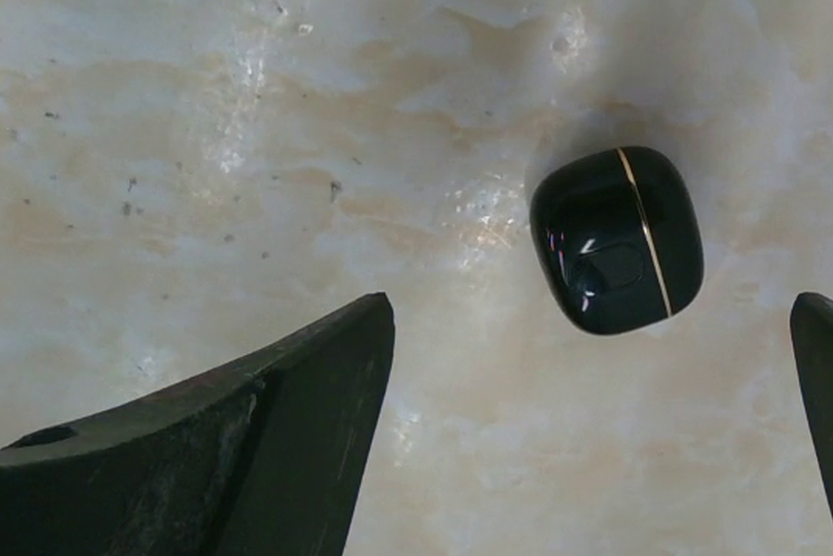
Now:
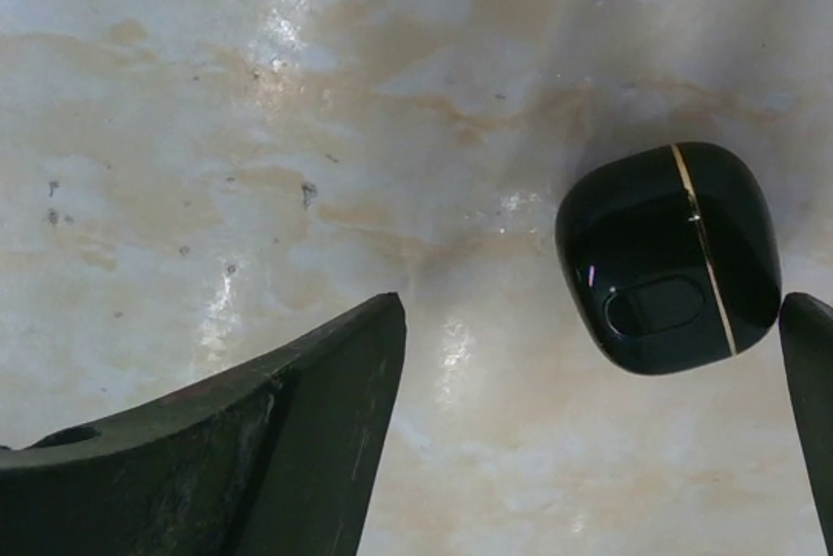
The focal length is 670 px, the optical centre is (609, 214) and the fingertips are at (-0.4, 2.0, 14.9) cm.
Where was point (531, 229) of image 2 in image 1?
[509, 220]
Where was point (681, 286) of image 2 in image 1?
[627, 252]
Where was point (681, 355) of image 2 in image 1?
[628, 315]
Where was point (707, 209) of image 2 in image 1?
[645, 195]
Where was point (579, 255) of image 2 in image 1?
[549, 229]
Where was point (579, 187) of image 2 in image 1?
[547, 182]
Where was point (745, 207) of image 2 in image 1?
[674, 194]
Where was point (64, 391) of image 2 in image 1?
[105, 369]
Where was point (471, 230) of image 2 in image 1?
[462, 221]
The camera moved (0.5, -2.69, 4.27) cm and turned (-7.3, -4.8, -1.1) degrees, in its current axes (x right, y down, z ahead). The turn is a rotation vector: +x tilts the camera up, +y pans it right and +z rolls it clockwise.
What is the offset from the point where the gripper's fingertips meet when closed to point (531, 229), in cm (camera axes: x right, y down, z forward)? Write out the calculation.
Match in image 1: (509, 220)
Lens distortion: small
Without the rotation = (509, 220) rotated by (7.3, 4.8, 1.1) degrees = (566, 133)
Parallax in y = 133 - 229 = -96 px
Pixels from centre = 133 - 214 = -81 px
Depth = (focal length * move down - pixels from centre * move ahead) / parallax = (670 * (-2.69) - (-81) * 4.27) / (-96) = (-1802.3 - (-345.87)) / (-96) = -1456.43 / (-96) = 15.2 cm
Right of the camera = (x - centre x) * depth / focal length = (531 - 609) * 15.2 / 670 = -1.8 cm
Down from the camera = (y - centre y) * depth / focal length = (229 - 214) * 15.2 / 670 = 0.3 cm
Offset = (right, down, depth) - fingertips = (-1.8, 0.3, 15.2) - (-0.4, 2.0, 14.9) = (-1.4, -1.7, 0.3) cm
Between the fingers? maybe
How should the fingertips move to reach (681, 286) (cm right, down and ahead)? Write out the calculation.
Match in image 1: (627, 252)
Lens distortion: small
Without the rotation = (627, 252) rotated by (7.3, 4.8, 1.1) degrees = (684, 167)
Parallax in y = 167 - 286 = -119 px
Pixels from centre = 167 - 214 = -47 px
Depth = (focal length * move down - pixels from centre * move ahead) / parallax = (670 * (-2.69) - (-47) * 4.27) / (-119) = (-1802.3 - (-200.69)) / (-119) = -1601.61 / (-119) = 13.5 cm
Right of the camera = (x - centre x) * depth / focal length = (681 - 609) * 13.5 / 670 = 1.5 cm
Down from the camera = (y - centre y) * depth / focal length = (286 - 214) * 13.5 / 670 = 1.5 cm
Offset = (right, down, depth) - fingertips = (1.5, 1.5, 13.5) - (-0.4, 2.0, 14.9) = (1.9, -0.5, -1.4) cm
Between the fingers? maybe
